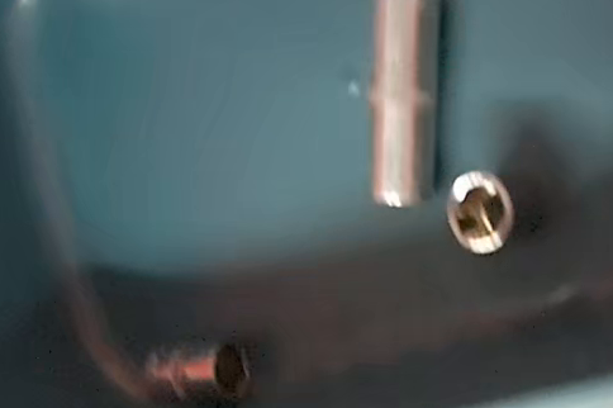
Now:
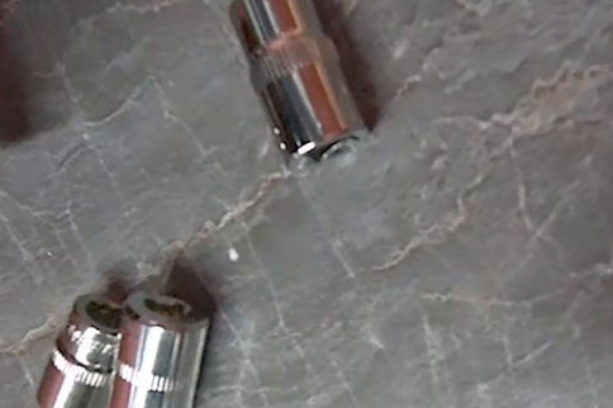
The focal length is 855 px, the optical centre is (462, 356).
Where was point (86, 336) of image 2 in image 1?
out of view
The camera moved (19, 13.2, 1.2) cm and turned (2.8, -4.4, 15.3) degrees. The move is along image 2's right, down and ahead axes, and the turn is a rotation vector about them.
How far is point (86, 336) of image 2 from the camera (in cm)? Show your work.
Same point in image 1: out of view, so can't triangulate
Estimated depth ~ 18.8 cm
